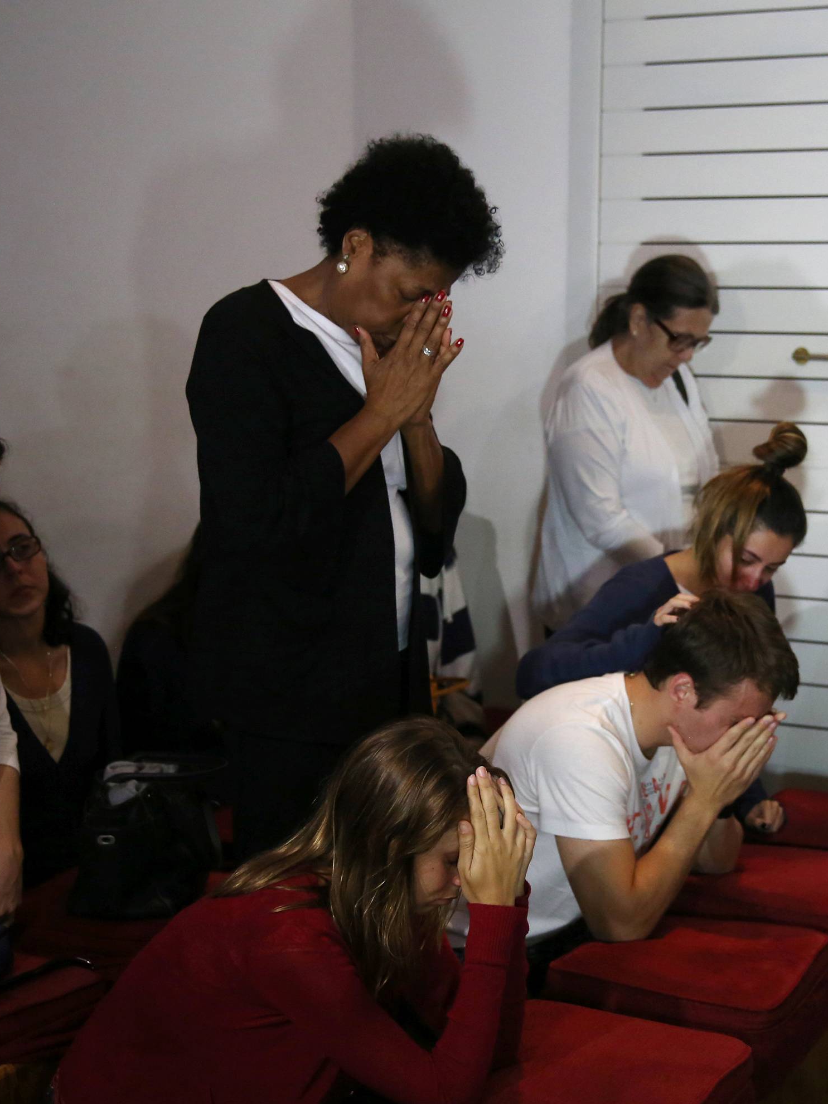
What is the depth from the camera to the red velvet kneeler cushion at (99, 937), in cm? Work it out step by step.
Opposite edges: (22, 893), (134, 956)
True span across the line of sight ≈ 19.2 cm
Apparent span = sqrt((134 - 22)^2 + (956 - 893)^2) = 129 px
Focal length ≈ 1430 px
Distance = focal length * true span / apparent span = 1430 * 19.2 / 129 = 212.8 cm
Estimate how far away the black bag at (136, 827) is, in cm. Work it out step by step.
Opposite edges: (146, 755), (145, 918)
True span across the line of sight ≈ 24.7 cm
Apparent span = sqrt((146 - 145)^2 + (918 - 755)^2) = 163 px
Distance = focal length * true span / apparent span = 1430 * 24.7 / 163 = 216.7 cm
